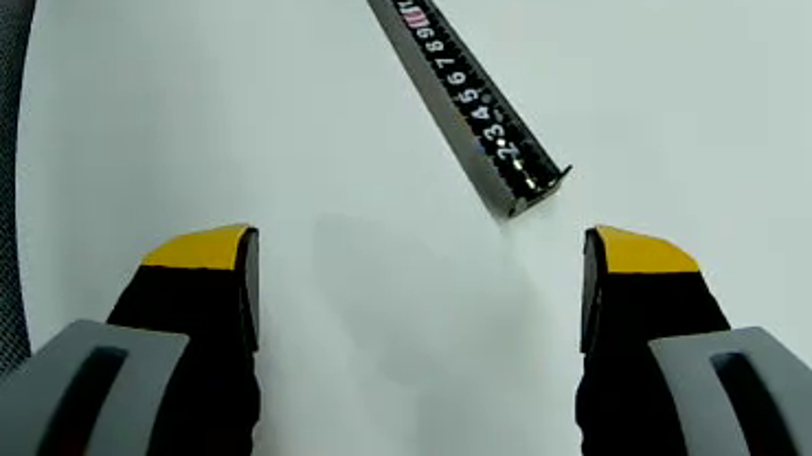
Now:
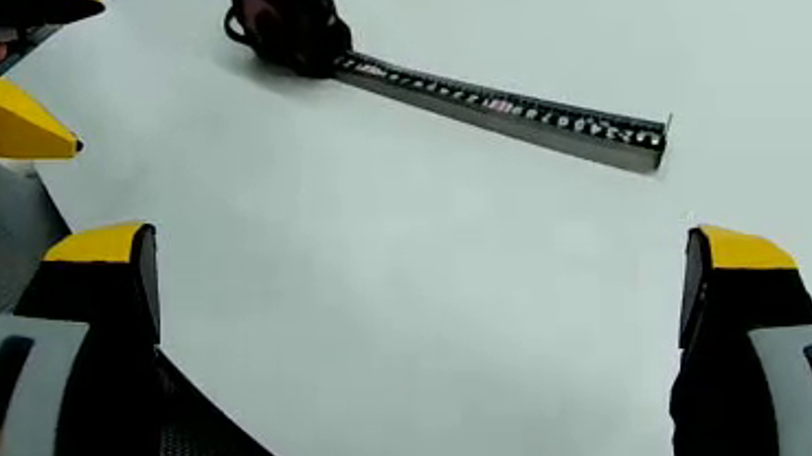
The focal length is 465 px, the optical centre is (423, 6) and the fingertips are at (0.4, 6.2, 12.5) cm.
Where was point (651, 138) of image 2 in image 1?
[530, 176]
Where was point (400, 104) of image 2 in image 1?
out of view
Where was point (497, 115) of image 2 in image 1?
[403, 24]
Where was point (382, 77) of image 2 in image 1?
out of view
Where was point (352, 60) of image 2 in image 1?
out of view
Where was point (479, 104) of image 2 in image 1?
[399, 1]
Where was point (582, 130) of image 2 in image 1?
[467, 104]
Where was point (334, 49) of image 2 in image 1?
out of view
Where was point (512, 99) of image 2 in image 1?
[433, 17]
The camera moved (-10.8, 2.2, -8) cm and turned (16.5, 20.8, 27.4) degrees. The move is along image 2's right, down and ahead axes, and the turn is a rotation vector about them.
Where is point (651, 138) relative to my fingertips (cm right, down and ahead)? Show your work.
In image 1: (530, 176)
Lens distortion: too large to triangulate
Estimated depth ~ 22.9 cm
Right of the camera ~ 12.7 cm
Down from the camera ~ 7.3 cm
From the fingertips = (right, down, depth) - fingertips = (12.7, 7.3, 22.9) - (0.4, 6.2, 12.5) = (12.3, 1.1, 10.4) cm
Between the fingers? no
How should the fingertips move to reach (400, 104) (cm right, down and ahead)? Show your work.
In image 1: out of view, so can't triangulate
Estimated depth ~ 30.2 cm
Right of the camera = (x - centre x) * depth / focal length = (400 - 423) * 30.2 / 465 = -1.5 cm
Down from the camera = (y - centre y) * depth / focal length = (104 - 6) * 30.2 / 465 = 6.4 cm
From the fingertips = (right, down, depth) - fingertips = (-1.5, 6.4, 30.2) - (0.4, 6.2, 12.5) = (-1.9, 0.2, 17.7) cm
Between the fingers? no
